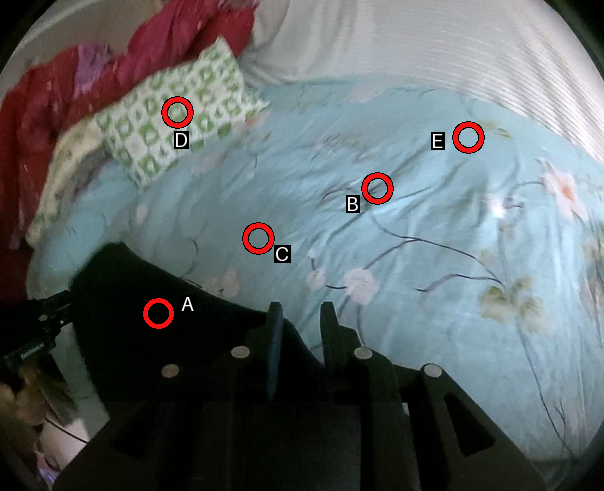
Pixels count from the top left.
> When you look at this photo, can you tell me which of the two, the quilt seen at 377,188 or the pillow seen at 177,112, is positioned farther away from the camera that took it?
the pillow
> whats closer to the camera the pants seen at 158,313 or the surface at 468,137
the pants seen at 158,313
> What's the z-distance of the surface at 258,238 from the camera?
about 22.6 cm
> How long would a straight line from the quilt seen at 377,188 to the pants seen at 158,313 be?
about 24.4 cm
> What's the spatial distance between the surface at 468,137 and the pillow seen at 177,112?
about 52.1 cm
